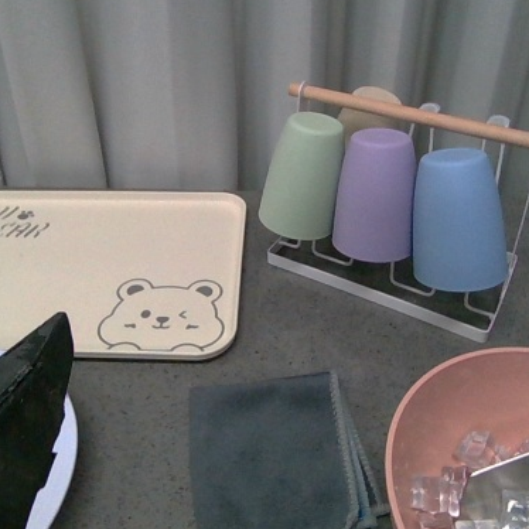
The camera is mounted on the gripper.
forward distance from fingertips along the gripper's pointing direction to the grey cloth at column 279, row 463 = 17.1 centimetres
